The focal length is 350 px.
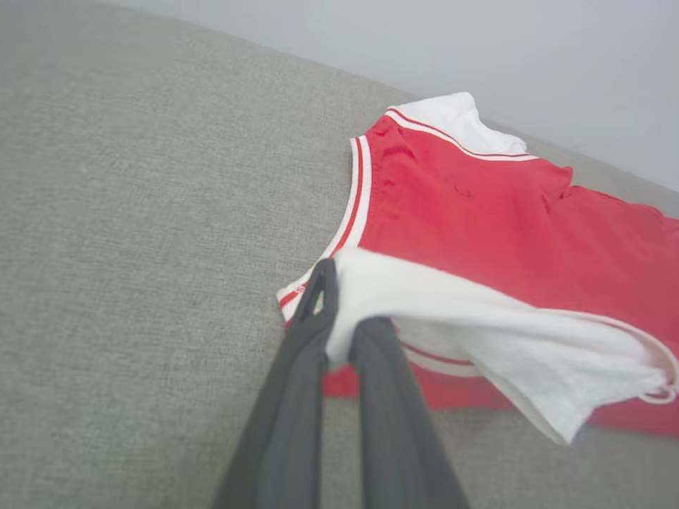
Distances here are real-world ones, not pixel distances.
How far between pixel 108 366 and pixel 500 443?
19.7 centimetres

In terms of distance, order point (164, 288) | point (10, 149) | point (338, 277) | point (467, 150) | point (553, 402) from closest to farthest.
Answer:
point (338, 277), point (553, 402), point (164, 288), point (10, 149), point (467, 150)

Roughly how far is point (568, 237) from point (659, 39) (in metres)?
0.470

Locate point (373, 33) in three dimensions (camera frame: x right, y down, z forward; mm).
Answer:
(51, -334, 507)

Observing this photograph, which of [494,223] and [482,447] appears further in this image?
[494,223]

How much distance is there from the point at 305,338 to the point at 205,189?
0.567 feet

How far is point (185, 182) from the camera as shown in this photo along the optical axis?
0.219 m

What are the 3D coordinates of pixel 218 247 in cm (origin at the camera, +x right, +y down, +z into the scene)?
(-6.8, -0.4, 19.9)

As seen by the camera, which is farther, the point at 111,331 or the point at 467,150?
the point at 467,150

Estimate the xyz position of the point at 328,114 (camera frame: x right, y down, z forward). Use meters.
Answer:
(-0.010, -0.128, 0.310)

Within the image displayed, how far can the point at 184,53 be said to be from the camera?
315 mm

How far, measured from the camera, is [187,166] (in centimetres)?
22.7

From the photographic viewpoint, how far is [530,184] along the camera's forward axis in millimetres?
301

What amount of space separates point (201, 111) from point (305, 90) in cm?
10.7

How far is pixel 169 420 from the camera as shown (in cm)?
15.1

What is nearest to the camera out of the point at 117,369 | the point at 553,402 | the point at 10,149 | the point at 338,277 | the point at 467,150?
the point at 338,277

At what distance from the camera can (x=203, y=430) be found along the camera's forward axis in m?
0.152

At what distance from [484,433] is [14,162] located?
1.004ft

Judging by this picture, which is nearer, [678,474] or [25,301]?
[25,301]

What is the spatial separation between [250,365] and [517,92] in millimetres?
614

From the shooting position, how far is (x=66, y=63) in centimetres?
26.3

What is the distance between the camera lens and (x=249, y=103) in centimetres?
28.8

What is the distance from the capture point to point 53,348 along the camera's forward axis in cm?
15.4
